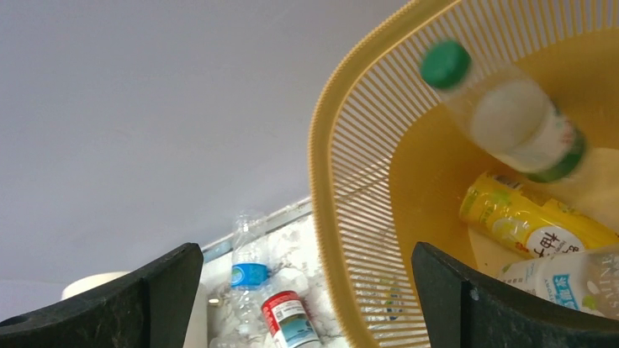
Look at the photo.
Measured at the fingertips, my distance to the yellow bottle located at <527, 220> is 31 cm.
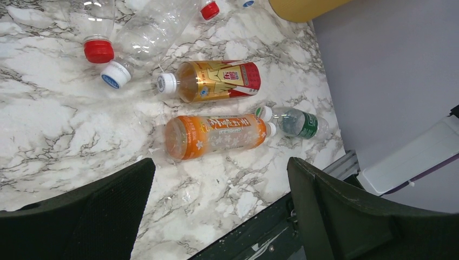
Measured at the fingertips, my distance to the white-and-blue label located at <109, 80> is 22 cm.
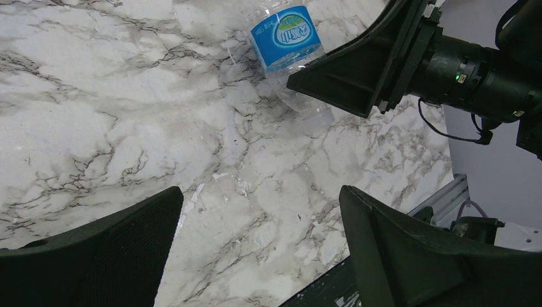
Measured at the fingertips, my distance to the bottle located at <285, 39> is 17 cm.
